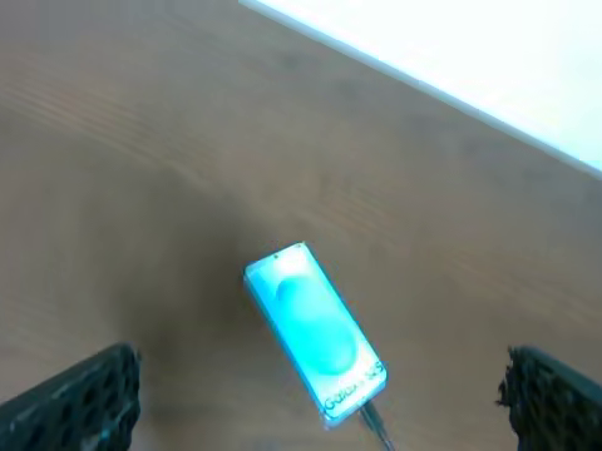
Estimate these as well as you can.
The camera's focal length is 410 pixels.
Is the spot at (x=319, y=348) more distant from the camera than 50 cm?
Nope
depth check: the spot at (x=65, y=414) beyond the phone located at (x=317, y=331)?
Nope
